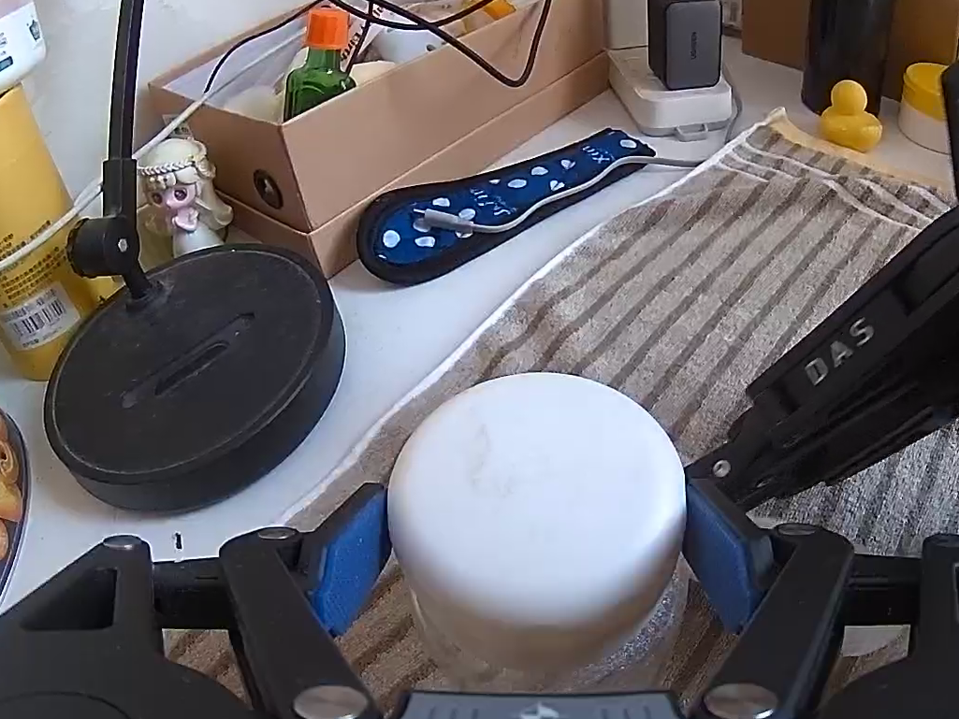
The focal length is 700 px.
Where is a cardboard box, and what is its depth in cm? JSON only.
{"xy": [394, 127], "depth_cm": 36.5}
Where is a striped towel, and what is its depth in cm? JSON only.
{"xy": [730, 287], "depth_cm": 33.7}
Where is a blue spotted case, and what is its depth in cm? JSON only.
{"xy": [497, 203], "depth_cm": 39.4}
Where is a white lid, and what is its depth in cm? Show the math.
Position in the image: (534, 492)
Edge pixels: (391, 533), (684, 529)
Size in the image = √((684 - 391)² + (533 - 529)²) = 293 px
Physical size ≈ 5.3 cm
Depth = focal length × physical size / size in the image = 700 × 5.3 / 293 = 12.7 cm
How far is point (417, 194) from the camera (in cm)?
38.7
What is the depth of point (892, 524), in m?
0.234
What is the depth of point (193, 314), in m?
0.317
